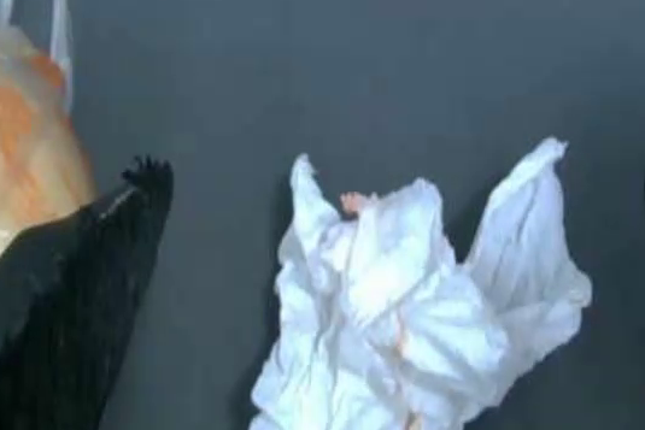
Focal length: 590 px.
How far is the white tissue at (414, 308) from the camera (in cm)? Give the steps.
Actual size ≈ 8.0 cm
Edge pixels: (276, 284), (573, 336)
Size in the image = √((573 − 276)² + (336 − 284)²) = 302 px
Depth = focal length × actual size / size in the image = 590 × 8.0 / 302 = 15.6 cm
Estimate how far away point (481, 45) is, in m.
0.220
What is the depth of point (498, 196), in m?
0.169
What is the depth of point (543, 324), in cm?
15.8
